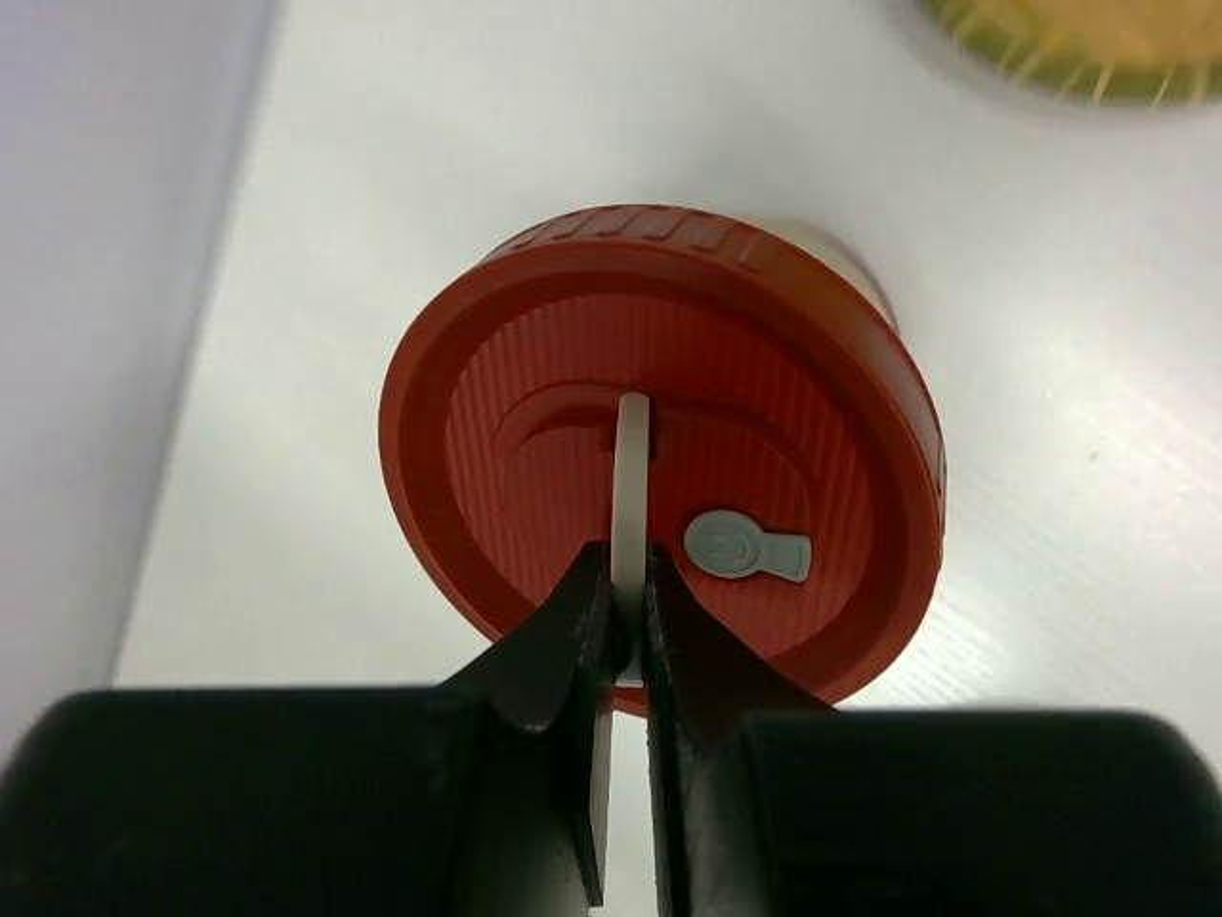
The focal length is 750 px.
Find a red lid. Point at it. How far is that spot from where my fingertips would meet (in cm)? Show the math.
Where the fingertips would meet: at (625, 555), depth ≈ 14.9 cm
Red lid: at (764, 440), depth ≈ 12.9 cm
Forward = object depth − fingertip depth = 12.9 − 14.9 = -2.0 cm
Right of the fingertips ≈ 2.4 cm
Down from the fingertips ≈ -2.2 cm
Distance = √(forward² + right² + down²) = √((-2.0)² + 2.4² + (-2.2)²) = 3.8 cm
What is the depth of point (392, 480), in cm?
15.7
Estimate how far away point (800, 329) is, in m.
0.12
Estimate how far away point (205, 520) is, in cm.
46.3
